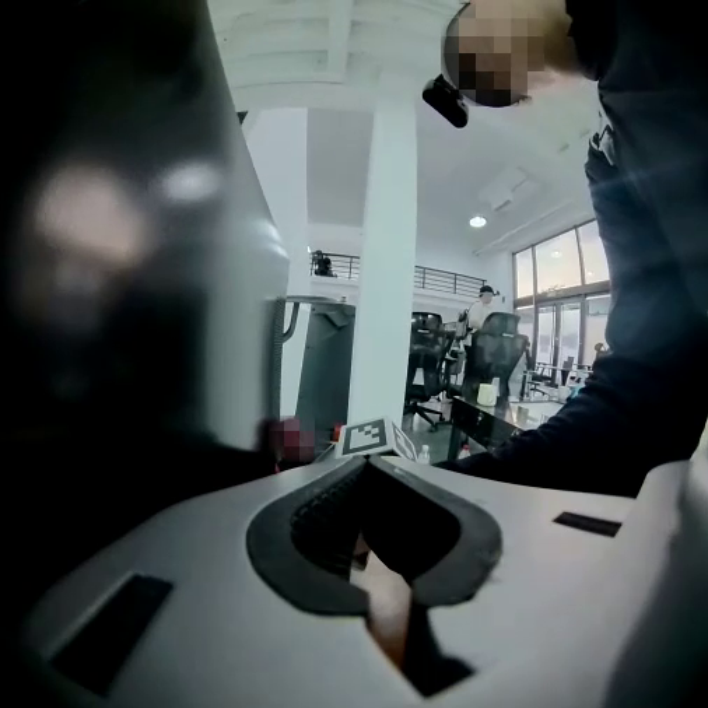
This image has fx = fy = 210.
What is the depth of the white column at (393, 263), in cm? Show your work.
Real span ≈ 22.8 cm
Endpoints: (359, 260), (414, 265)
Span in the image = sqrt((414 - 359)^2 + (265 - 260)^2) = 55 px
Distance from the camera = focal length * real span / span in the image = 210 * 22.8 / 55 = 87.1 cm
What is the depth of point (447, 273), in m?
7.17
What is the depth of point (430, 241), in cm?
690.1
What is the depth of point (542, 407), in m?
0.97
